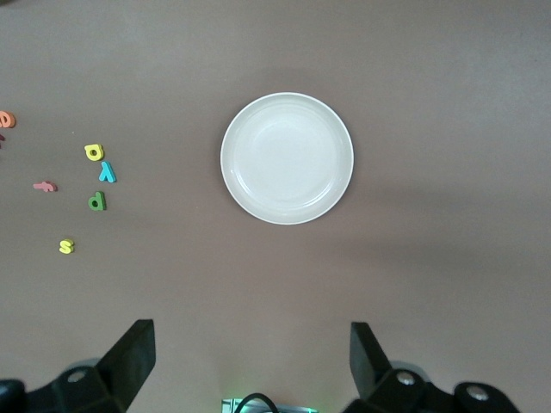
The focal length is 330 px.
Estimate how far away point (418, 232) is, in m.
0.549
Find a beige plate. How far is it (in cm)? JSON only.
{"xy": [287, 158], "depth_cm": 51.8}
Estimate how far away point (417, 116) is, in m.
0.495
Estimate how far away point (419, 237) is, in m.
0.552
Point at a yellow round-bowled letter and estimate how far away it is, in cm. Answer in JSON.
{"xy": [95, 152], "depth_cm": 53.7}
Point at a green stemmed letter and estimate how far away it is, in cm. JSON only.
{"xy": [96, 201], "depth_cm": 55.3}
